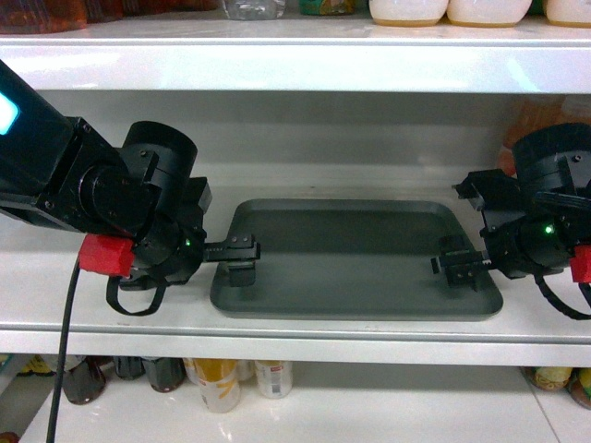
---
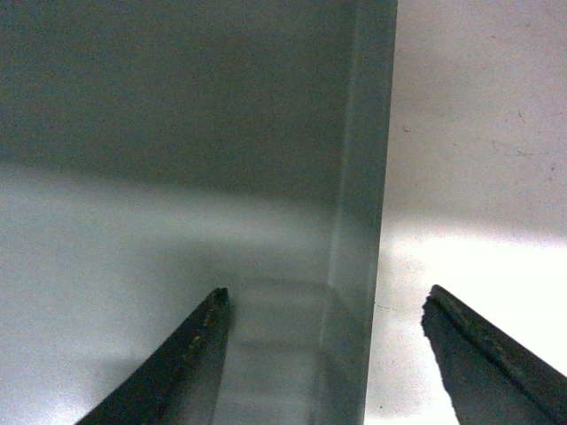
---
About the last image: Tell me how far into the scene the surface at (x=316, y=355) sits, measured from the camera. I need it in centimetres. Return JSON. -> {"result_cm": 10.3}
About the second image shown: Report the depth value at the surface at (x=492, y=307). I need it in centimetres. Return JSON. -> {"result_cm": 11.6}
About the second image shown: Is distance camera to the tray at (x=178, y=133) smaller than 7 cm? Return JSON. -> {"result": false}
